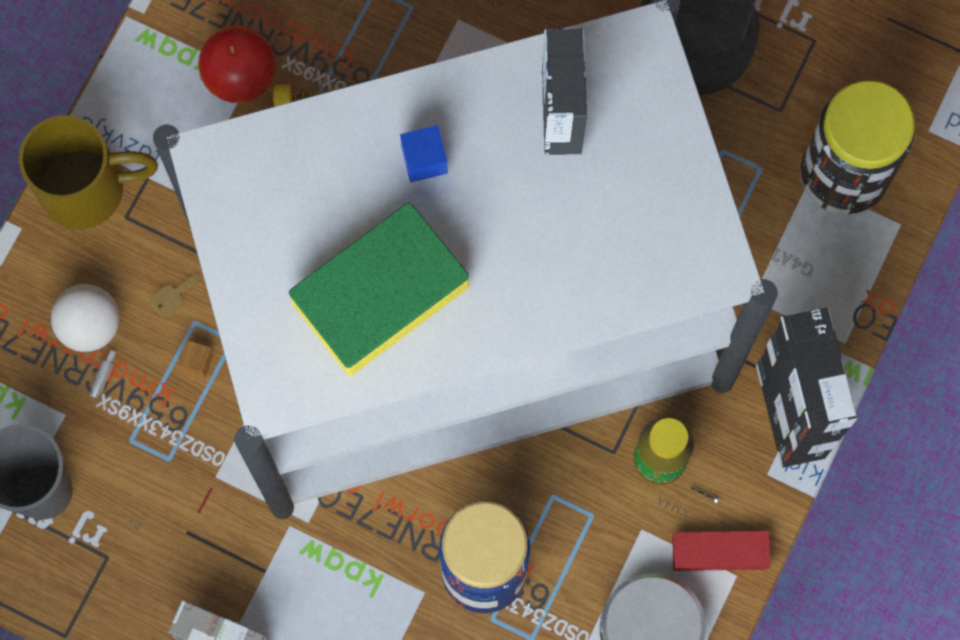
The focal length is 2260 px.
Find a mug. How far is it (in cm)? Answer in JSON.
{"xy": [77, 171], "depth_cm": 195.7}
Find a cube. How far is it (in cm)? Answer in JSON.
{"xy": [424, 153], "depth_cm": 163.0}
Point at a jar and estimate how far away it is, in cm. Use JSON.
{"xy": [857, 147], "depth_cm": 182.3}
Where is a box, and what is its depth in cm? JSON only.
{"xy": [805, 387], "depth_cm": 174.3}
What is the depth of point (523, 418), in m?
1.892
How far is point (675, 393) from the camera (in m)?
1.906
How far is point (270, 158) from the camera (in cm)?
165.9
